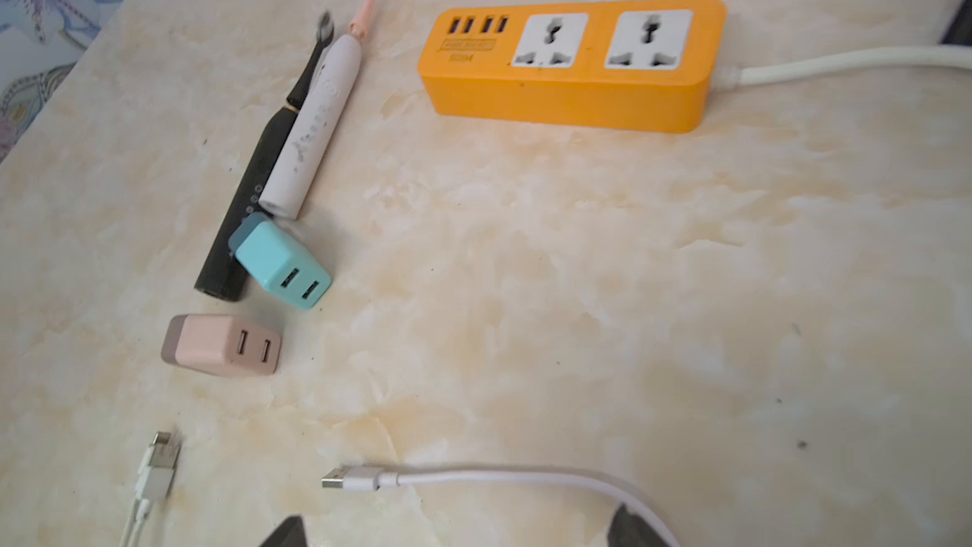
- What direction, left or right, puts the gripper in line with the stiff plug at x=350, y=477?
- left
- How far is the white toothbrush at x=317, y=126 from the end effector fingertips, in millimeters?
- approx. 273 mm
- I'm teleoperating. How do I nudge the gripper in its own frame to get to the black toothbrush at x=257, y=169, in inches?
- 5.6 in left; 1.6 in up; 9.1 in forward
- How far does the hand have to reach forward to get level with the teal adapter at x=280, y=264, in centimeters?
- approx. 14.7 cm
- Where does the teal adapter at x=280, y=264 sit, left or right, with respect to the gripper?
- left
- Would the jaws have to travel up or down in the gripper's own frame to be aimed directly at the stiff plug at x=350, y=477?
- down
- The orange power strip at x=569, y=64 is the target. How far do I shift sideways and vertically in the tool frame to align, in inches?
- 2.1 in right; 3.8 in up
